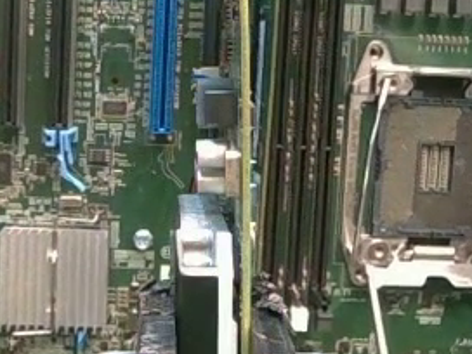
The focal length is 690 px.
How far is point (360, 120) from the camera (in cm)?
28.2
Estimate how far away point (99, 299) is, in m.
0.28
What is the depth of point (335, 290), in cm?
28.9
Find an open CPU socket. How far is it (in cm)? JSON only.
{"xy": [439, 150], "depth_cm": 28.5}
